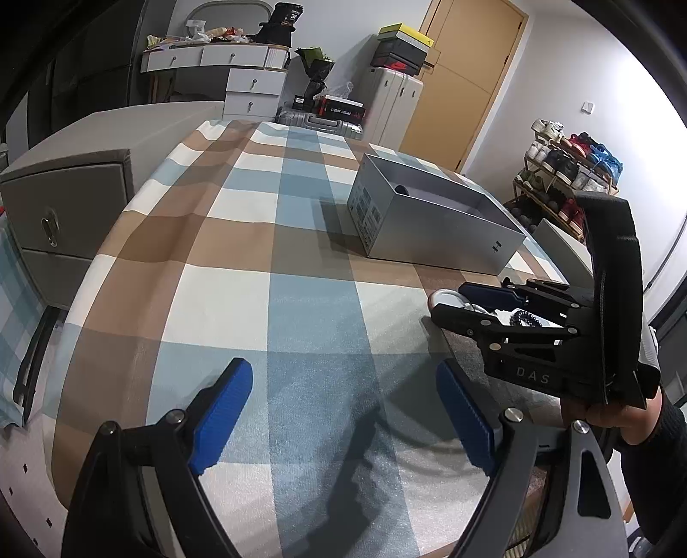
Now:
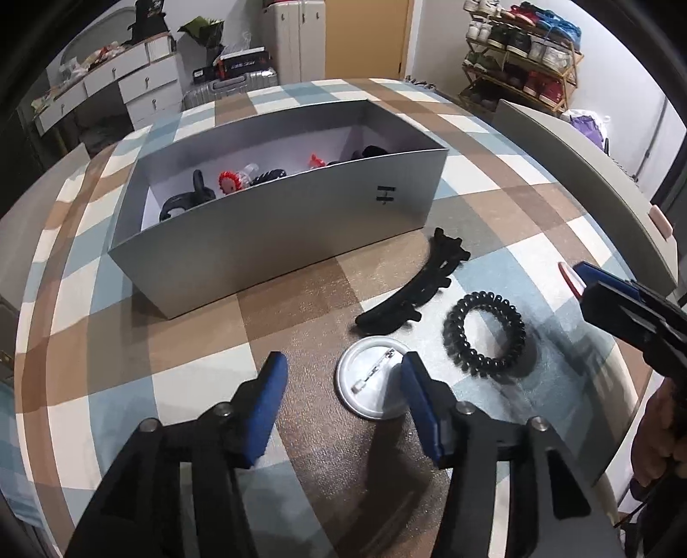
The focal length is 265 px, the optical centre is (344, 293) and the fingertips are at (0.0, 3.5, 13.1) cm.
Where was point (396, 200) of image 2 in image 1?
[497, 253]
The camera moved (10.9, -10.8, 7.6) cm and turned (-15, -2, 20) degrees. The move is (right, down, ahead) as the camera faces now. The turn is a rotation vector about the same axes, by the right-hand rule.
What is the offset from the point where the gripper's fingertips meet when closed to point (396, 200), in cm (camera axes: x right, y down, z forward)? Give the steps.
In image 1: (497, 253)
Lens distortion: too large to triangulate
Estimated depth ~ 14.1 cm
Right of the camera ~ 2.9 cm
Down from the camera ~ -5.2 cm
Offset = (right, down, depth) - fingertips = (2.9, -5.2, 14.1) - (0.0, 3.5, 13.1) = (2.9, -8.7, 1.0) cm
Between the fingers? no
